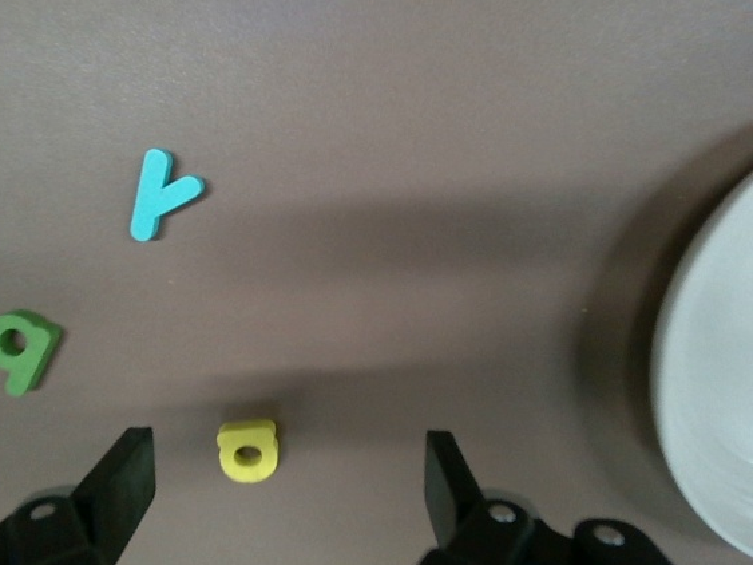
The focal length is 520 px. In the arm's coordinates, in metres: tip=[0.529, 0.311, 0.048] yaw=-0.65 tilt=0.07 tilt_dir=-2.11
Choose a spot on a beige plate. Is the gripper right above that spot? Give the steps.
Beige plate: at (713, 392)
Spot straight below the gripper: (300, 378)
Error right in the image ≈ 0.171 m
Error up in the image ≈ -0.007 m
Image right, in the arm's axes = (cos(yaw), sin(yaw)) = (cos(-0.65), sin(-0.65)) = (0.796, -0.605)
Image up, in the arm's axes = (-sin(yaw), cos(yaw)) = (0.605, 0.796)
Move = error right × image right + error up × image up = 0.171 × (0.796, -0.605) + (-0.007) × (0.605, 0.796) = (0.132, -0.109) m
Goal = tip + move = (0.529, 0.311) + (0.132, -0.109) = (0.661, 0.202) m
Length of the move = √(0.132² + (-0.109)²) = 0.171 m
Lined up (within 0.02 m)? 0.171 ≥ 0.02, so no
